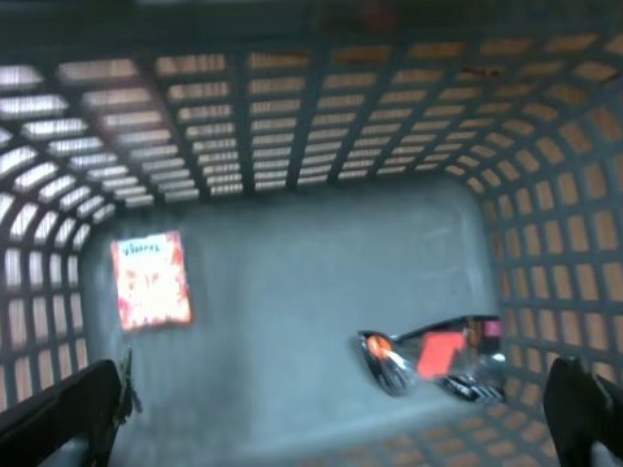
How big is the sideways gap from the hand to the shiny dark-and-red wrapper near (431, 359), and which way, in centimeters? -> right 8.8
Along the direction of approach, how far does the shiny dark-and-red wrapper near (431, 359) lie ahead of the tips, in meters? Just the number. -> 0.226
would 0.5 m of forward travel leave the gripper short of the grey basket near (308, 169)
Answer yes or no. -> no
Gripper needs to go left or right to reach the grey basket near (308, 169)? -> left
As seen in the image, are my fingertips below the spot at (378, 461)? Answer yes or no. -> no
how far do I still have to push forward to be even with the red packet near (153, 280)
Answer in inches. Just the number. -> 8.0
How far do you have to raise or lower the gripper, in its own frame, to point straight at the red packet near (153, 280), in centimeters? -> down 10.1
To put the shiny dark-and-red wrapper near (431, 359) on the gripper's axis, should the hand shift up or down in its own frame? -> down
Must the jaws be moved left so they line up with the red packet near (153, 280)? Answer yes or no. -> yes
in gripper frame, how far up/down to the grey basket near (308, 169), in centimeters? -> down 2.9
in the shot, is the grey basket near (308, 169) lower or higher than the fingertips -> higher
